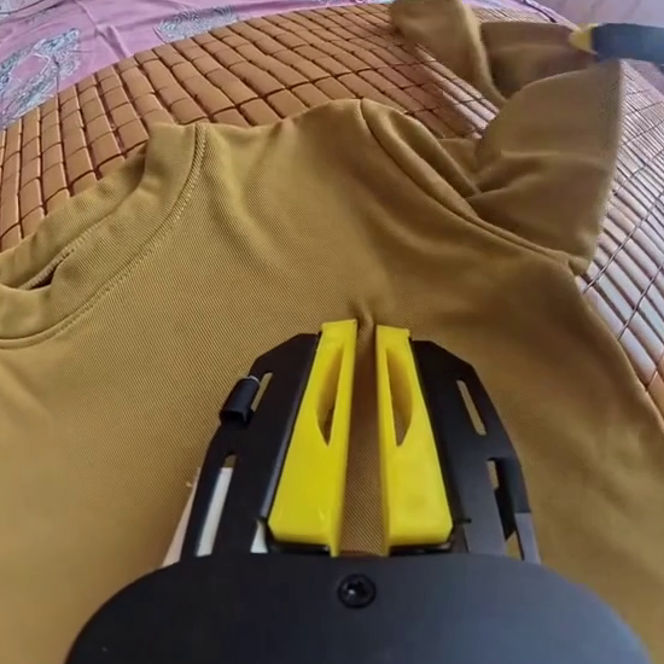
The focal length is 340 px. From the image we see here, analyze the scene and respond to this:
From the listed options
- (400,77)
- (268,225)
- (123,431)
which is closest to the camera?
(123,431)

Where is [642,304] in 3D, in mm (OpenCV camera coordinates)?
(258, -22, 208)

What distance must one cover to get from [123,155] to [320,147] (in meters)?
0.168

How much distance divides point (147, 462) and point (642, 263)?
40.7cm

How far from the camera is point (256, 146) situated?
22.0 centimetres

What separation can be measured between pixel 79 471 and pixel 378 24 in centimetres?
58.2

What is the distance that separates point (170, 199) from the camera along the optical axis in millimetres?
200

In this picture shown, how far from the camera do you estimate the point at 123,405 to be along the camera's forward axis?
6.32 inches

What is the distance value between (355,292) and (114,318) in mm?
141

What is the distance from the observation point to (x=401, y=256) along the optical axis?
0.200m

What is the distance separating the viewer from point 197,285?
18.6 cm

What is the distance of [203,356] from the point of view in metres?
0.173

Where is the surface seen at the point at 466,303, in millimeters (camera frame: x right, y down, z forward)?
(79, -17, 189)

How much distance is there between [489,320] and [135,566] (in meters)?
0.236

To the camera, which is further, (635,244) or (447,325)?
(635,244)

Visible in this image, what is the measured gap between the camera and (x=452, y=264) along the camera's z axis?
0.635 ft

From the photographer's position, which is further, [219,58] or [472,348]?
[219,58]

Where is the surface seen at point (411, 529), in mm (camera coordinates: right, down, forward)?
(15, 40, 61)

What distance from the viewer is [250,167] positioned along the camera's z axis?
21.5 centimetres

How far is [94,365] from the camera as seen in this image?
0.544 feet

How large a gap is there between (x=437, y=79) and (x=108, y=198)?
34.5 cm

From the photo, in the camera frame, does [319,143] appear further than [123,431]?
Yes

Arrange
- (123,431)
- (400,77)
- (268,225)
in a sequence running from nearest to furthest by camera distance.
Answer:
(123,431)
(268,225)
(400,77)
